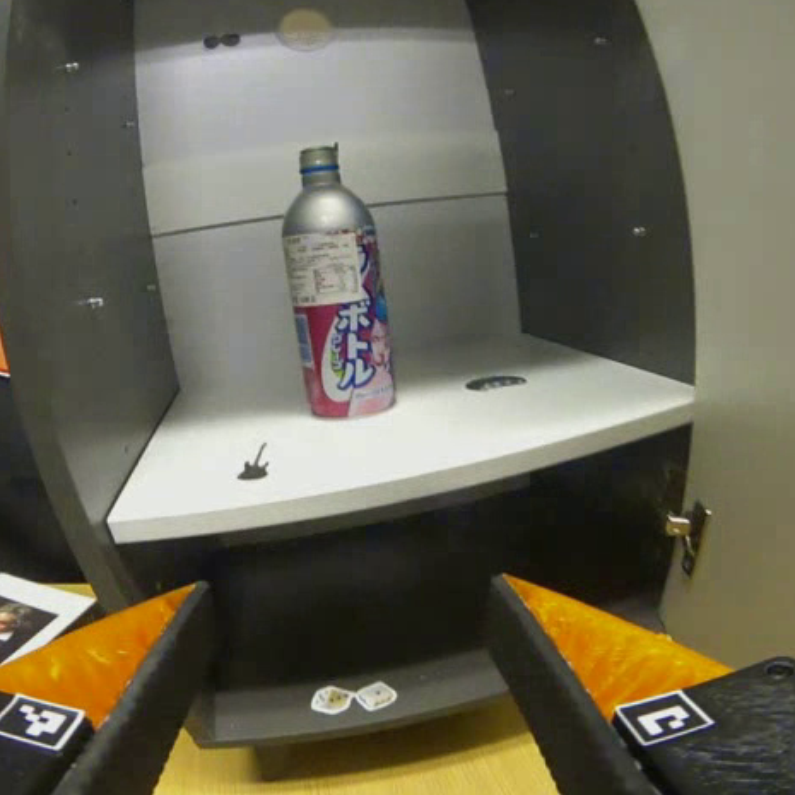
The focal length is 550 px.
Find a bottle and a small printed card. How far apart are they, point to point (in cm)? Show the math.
Bottle: at (332, 247), depth ≈ 32.6 cm
Small printed card: at (12, 614), depth ≈ 40.8 cm
Difference across the image ≈ 50.0 cm
Depth difference = 40.8 − 32.6 = 8.2 cm
Distance = √(difference across the image² + depth difference²) = √(50.0² + 8.2²) = 50.7 cm
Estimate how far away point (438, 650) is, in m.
0.332
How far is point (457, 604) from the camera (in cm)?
38.4
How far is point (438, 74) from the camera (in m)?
0.473
